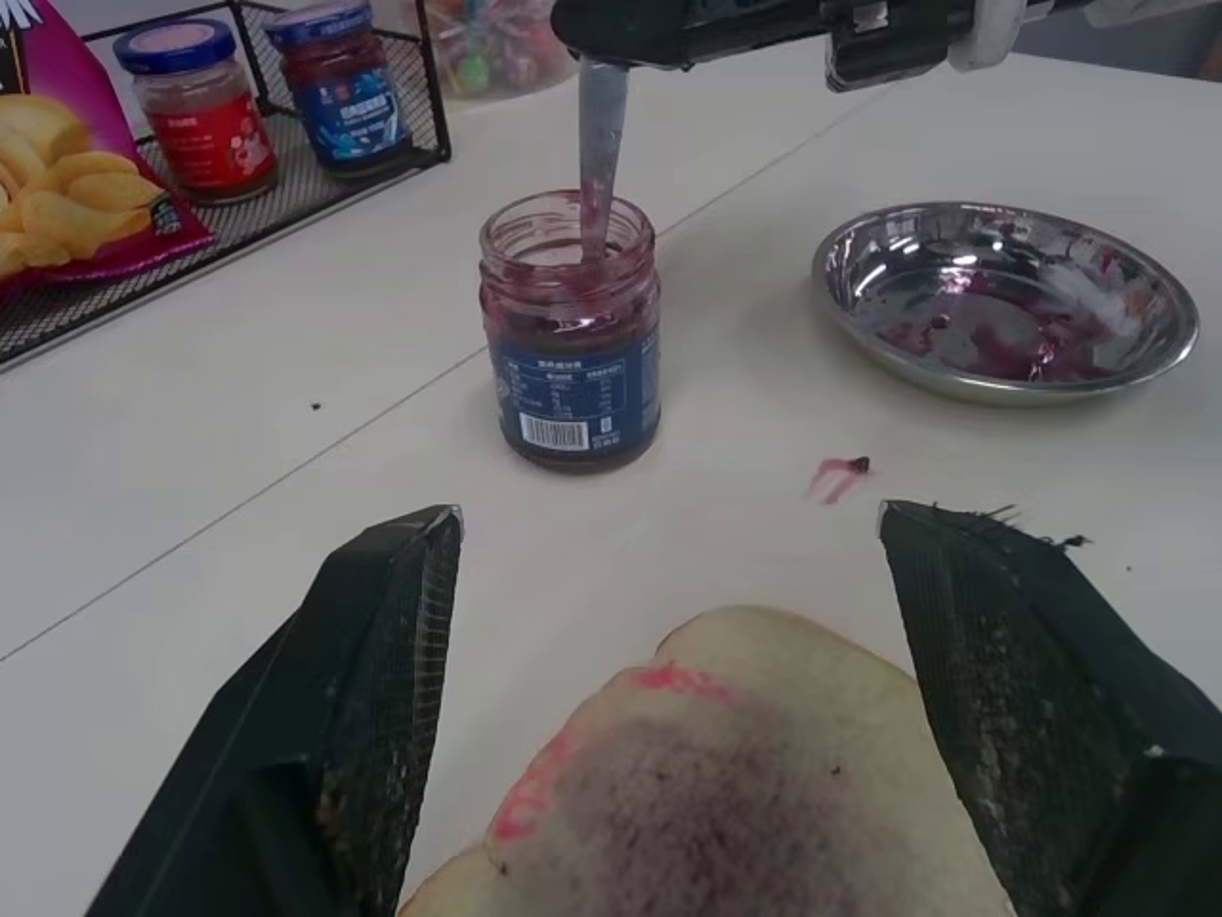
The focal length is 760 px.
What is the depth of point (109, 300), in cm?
35.6
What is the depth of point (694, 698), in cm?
18.7
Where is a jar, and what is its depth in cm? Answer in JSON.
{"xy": [569, 325], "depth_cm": 22.1}
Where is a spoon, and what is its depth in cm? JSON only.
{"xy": [598, 142], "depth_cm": 22.6}
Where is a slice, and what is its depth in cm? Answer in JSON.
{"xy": [736, 801], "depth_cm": 16.9}
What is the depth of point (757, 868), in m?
0.160
